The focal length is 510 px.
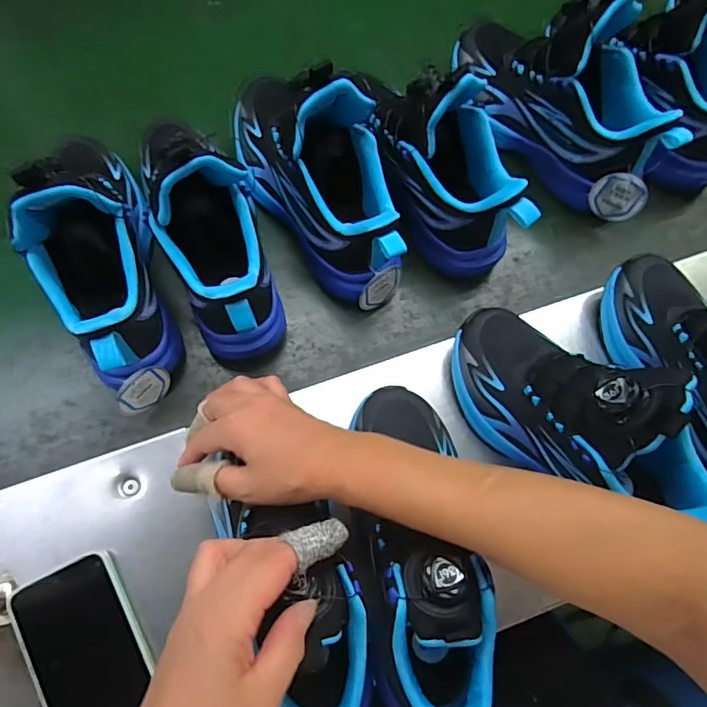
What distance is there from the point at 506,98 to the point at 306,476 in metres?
0.444

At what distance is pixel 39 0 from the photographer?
23.79 inches

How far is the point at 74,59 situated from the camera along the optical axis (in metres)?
0.574

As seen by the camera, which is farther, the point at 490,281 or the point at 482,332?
the point at 490,281

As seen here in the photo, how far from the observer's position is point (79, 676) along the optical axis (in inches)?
13.40

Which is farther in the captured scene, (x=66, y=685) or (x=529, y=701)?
(x=529, y=701)

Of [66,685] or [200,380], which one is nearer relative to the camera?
[66,685]

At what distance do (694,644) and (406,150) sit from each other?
382mm

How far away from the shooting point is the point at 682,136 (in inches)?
17.49

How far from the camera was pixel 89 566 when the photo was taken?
366mm

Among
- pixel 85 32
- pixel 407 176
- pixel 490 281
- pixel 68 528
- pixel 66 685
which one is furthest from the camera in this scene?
pixel 85 32

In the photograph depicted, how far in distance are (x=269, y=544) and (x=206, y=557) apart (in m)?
0.038

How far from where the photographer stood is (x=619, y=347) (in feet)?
1.489

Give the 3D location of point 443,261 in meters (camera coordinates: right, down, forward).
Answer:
(0.084, -0.083, 0.487)

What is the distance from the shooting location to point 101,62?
574 millimetres

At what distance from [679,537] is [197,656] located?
0.224 meters

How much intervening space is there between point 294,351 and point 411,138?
0.205 meters

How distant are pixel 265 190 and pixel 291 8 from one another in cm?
26.7

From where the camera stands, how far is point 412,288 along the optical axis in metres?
0.512

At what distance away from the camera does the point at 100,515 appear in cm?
38.9

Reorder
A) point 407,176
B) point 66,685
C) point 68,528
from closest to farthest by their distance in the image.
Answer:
point 66,685 < point 68,528 < point 407,176

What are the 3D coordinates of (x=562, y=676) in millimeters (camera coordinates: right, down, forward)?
(181, 282, 422)

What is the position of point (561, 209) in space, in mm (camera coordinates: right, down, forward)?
(219, -149, 557)
